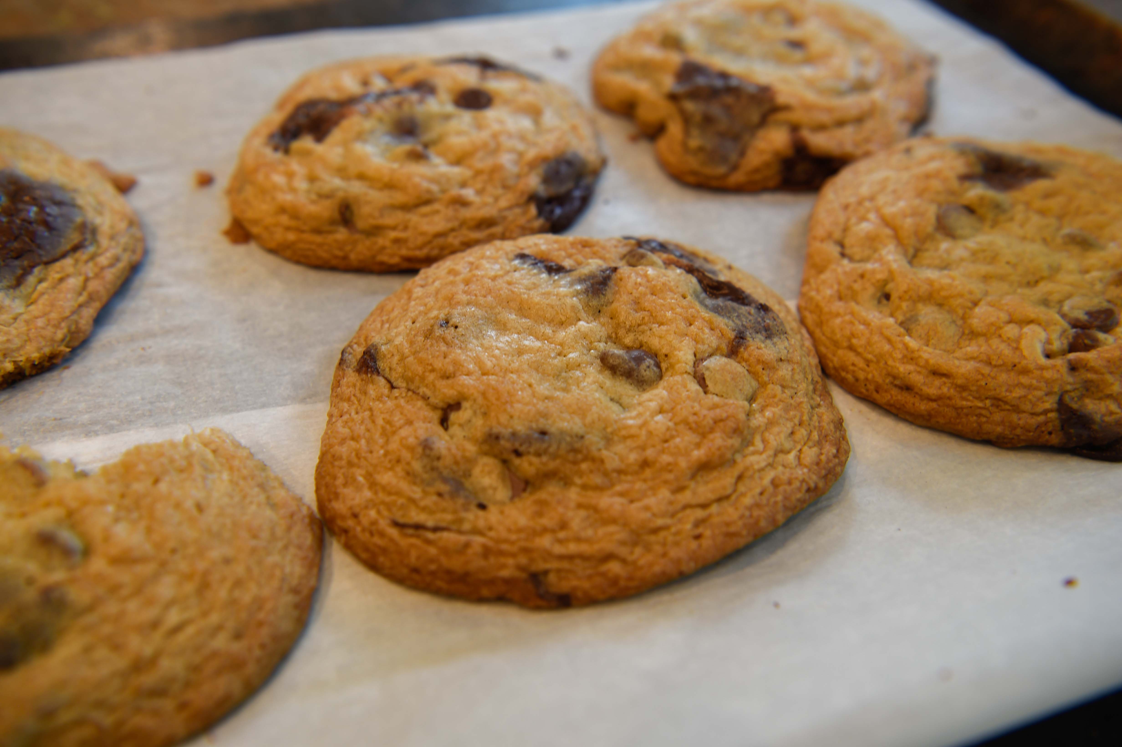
Question: Depth to the round cookie @ <571, 420>, please. Tell me briefly.
Answer: 14.3 cm or so.

Question: What is the direct line distance between the point at <355, 416> and the round cookie @ <571, 420>? Tell me briefly.
Answer: They're about 3.8 cm apart.

Question: What is the depth value of the point at <814, 593>? Tell me briefly.
Answer: Its depth is about 14.0 cm.

Question: Would you say the point at <523, 446> is behind the point at <1023, 275>, depth-wise, from the camera's view? (Y/N)
Answer: N

Question: From this vantage point, how far off is the point at <355, 416>? Tell me briefly.
Answer: Roughly 15.4 cm.

Question: need distance the point at <1023, 275> to the point at <523, 446>
Tell me briefly.
Answer: The distance is about 10.4 cm.

